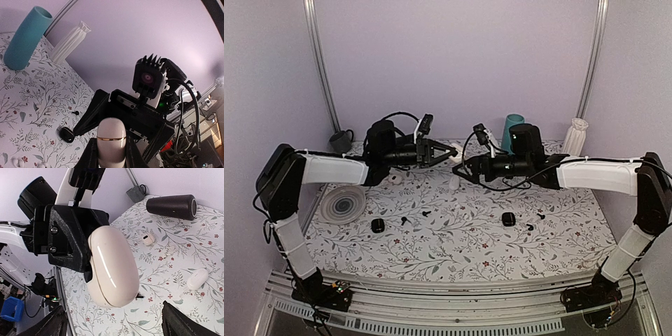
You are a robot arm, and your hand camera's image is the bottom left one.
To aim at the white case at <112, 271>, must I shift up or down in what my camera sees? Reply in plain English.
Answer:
Pointing the TCP at the white case at <112, 271> means moving it in the image up.
